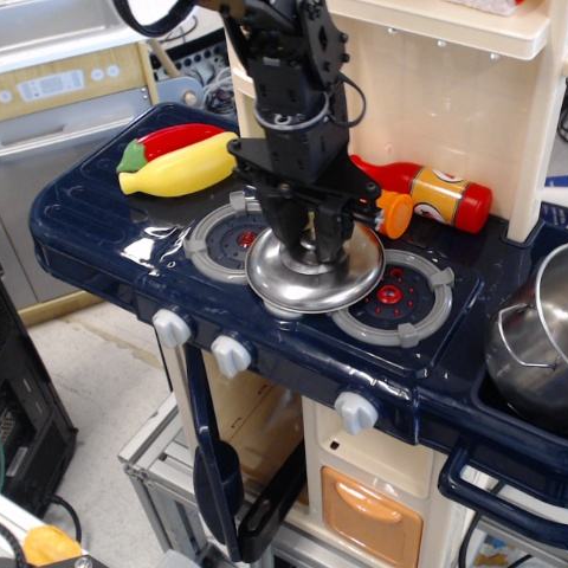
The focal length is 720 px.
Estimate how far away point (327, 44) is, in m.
0.35
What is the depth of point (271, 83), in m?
0.36
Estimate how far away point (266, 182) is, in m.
0.43
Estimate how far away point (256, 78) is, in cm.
36.1
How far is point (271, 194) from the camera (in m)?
0.43
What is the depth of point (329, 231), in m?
0.43
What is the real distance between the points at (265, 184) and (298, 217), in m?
0.04
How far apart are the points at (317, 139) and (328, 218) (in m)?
0.05
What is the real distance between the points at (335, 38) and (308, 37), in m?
0.03
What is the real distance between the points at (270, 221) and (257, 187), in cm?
2.9
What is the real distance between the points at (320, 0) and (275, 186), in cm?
13.4
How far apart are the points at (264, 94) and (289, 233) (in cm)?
11.6
